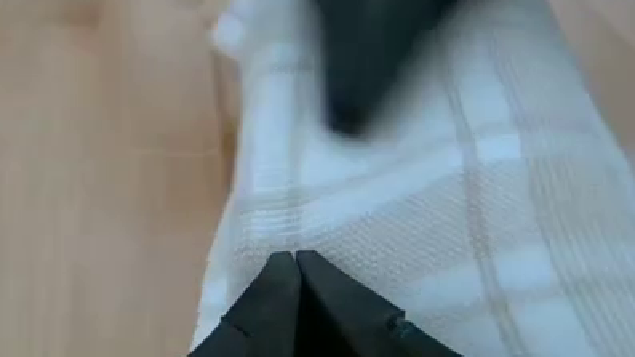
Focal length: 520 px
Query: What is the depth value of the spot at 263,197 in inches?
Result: 4.6 inches
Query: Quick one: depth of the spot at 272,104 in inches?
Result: 5.0 inches
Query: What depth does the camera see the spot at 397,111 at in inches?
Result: 5.2 inches
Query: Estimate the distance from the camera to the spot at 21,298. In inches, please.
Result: 5.3 inches
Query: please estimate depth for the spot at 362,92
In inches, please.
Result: 4.8 inches
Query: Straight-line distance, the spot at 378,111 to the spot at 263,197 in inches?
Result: 1.4 inches
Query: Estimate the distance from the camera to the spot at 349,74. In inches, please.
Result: 4.8 inches
